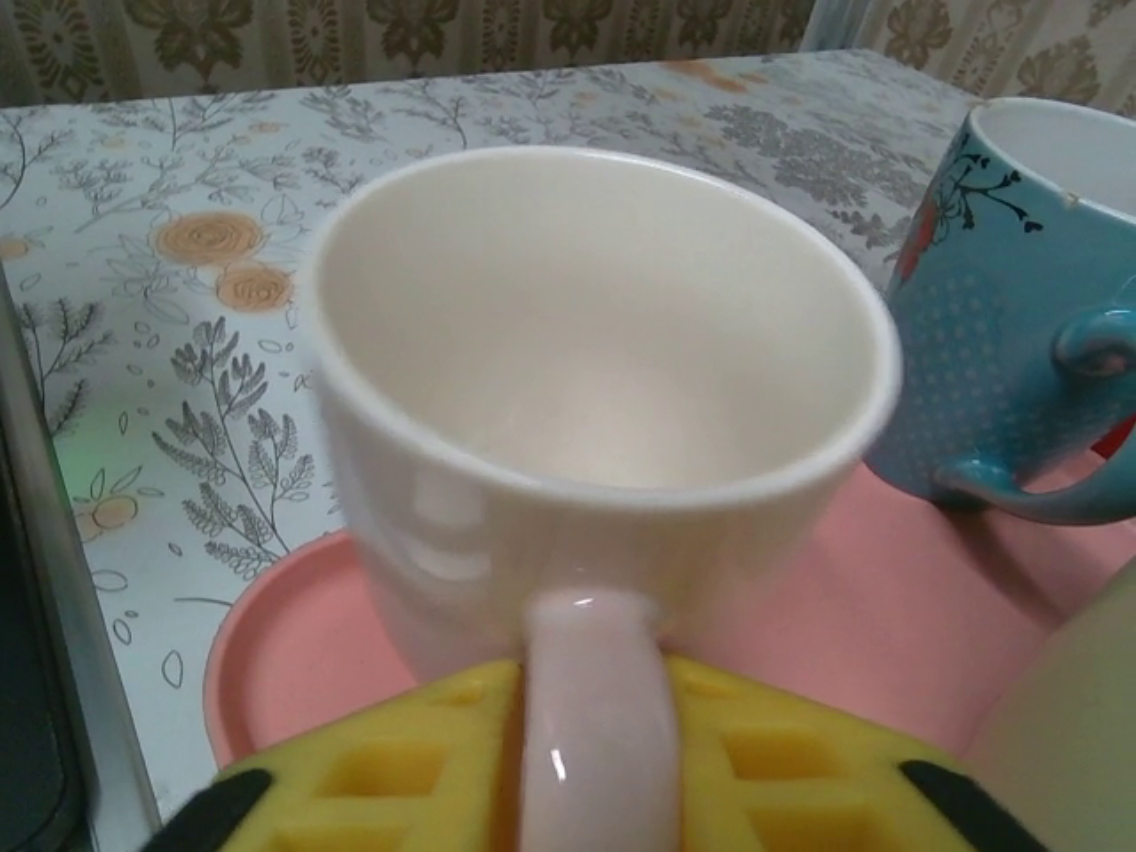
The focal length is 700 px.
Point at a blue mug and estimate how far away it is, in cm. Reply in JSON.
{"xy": [1012, 302], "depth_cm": 16.4}
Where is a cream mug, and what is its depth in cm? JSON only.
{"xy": [586, 393], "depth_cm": 14.6}
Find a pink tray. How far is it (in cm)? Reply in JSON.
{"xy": [293, 675], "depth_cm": 15.0}
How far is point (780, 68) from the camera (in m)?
0.565
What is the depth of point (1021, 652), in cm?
18.4
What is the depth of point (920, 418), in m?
0.202
